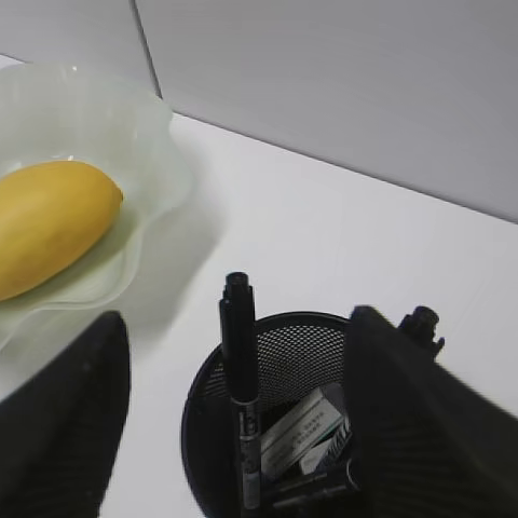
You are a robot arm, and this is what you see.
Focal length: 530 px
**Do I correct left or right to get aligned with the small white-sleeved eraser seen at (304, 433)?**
Right

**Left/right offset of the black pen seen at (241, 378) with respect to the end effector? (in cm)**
Right by 0.1 cm

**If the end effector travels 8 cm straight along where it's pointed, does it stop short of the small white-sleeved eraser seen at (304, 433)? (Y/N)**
N

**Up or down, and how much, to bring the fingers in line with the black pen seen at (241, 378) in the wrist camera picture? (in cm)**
Down by 2.4 cm

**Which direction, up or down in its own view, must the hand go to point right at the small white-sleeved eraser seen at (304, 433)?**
Down

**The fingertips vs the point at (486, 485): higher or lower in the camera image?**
Higher

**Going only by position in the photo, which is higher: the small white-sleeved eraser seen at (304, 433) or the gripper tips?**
The gripper tips

